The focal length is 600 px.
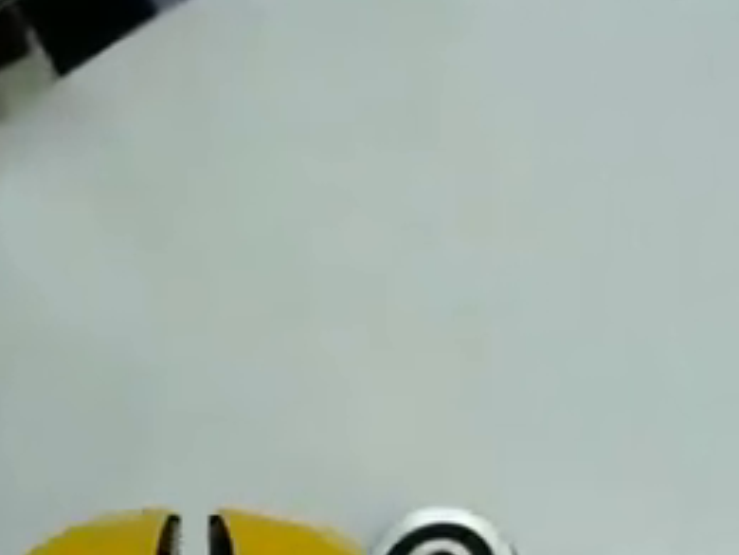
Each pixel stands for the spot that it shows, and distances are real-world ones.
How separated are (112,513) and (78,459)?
1.24 inches

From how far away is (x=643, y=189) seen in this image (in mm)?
258

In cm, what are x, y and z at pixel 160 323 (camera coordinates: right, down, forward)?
(-9.2, 2.1, 25.6)

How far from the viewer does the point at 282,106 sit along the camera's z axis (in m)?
0.369

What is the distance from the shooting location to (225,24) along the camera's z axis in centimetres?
50.5

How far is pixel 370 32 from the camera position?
0.422 m

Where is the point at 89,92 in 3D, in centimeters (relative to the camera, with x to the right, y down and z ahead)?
(-24.0, -16.2, 46.5)

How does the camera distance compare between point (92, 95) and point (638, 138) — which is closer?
point (638, 138)

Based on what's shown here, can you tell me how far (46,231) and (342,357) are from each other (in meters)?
0.217

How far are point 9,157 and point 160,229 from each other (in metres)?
0.216

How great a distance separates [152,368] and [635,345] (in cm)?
19.2

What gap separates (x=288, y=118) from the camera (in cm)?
35.8

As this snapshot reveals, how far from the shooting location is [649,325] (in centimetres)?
21.0

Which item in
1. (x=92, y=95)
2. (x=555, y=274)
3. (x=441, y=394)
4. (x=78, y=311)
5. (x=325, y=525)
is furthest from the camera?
(x=92, y=95)

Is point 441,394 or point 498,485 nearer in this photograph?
point 498,485

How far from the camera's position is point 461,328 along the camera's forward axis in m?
0.228

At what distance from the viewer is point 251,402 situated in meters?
0.220

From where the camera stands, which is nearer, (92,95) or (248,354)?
(248,354)

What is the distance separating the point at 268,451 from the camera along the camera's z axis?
204mm

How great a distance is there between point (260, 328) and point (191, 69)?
29.1 centimetres

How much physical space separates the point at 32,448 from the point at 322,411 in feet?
0.400

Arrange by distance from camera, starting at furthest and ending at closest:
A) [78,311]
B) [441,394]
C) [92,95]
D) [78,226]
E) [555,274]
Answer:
[92,95]
[78,226]
[78,311]
[555,274]
[441,394]

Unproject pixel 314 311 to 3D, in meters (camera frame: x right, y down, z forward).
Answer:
(-0.023, 0.014, 0.247)
